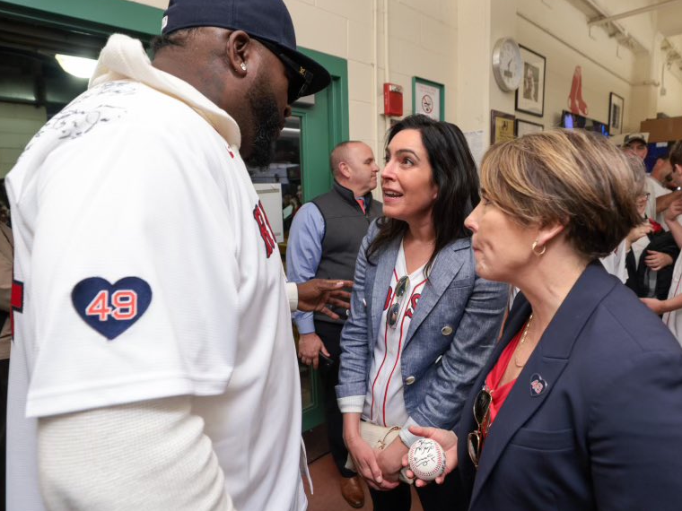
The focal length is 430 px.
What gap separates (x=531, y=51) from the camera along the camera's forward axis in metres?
4.07

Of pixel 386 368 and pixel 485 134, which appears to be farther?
pixel 485 134

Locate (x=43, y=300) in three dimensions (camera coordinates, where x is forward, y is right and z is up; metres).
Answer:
(0.49, -0.32, -0.05)

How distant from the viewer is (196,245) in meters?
0.55

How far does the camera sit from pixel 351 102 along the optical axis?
8.41 feet

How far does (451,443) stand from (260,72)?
996mm

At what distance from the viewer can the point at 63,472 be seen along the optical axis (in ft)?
1.54

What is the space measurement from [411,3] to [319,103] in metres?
1.04

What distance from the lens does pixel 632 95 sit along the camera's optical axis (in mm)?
6732

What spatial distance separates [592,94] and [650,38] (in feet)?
6.92

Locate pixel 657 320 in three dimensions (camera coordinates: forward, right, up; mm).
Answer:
(733, 564, -116)

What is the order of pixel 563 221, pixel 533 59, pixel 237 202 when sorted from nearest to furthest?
1. pixel 237 202
2. pixel 563 221
3. pixel 533 59

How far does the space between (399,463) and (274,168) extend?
5.62 feet

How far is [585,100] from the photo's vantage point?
5426mm

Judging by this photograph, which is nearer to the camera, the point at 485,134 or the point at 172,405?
the point at 172,405

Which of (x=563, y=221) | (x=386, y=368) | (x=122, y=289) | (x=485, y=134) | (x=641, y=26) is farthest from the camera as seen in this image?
(x=641, y=26)

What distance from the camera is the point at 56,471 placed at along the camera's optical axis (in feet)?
1.54

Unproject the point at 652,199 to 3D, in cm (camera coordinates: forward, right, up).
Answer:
(360, 273, 49)

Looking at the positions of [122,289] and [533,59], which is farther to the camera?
[533,59]

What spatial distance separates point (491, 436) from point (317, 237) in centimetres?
157

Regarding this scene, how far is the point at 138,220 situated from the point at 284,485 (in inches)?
23.7

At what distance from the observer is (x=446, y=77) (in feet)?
10.5

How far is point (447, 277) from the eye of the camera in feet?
4.07
